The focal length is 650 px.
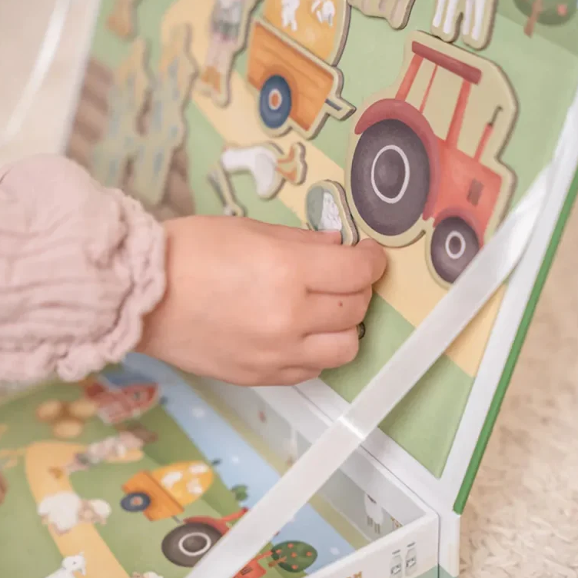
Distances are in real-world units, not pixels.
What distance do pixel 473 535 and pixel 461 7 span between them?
0.29 meters

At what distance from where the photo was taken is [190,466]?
42 cm

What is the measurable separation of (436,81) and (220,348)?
0.17 metres

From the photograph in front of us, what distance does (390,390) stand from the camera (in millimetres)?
299

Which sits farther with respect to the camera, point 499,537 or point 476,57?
point 499,537

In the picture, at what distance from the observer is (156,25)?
47 cm

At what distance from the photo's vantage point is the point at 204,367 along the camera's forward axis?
0.35m

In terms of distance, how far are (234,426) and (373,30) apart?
27 centimetres

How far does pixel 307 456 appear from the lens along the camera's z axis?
0.97 ft

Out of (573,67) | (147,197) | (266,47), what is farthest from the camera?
(147,197)

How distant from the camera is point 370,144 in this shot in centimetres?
32

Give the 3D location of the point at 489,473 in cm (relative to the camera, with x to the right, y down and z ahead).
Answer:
(13, 12, 42)

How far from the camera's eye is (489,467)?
0.43 m

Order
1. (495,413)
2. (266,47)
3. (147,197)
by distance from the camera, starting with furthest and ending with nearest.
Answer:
(147,197), (266,47), (495,413)

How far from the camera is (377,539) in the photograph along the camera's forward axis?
36cm

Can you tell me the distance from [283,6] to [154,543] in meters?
0.31

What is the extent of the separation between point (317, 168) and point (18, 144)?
40 cm

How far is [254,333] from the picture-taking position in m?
0.32

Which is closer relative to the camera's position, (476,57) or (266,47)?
(476,57)

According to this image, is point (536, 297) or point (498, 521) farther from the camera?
point (498, 521)

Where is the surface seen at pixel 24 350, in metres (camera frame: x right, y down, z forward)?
(-0.12, 0.03, 0.29)

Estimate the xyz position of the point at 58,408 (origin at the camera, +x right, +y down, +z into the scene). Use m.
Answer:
(-0.16, 0.08, 0.46)

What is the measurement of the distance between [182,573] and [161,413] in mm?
130
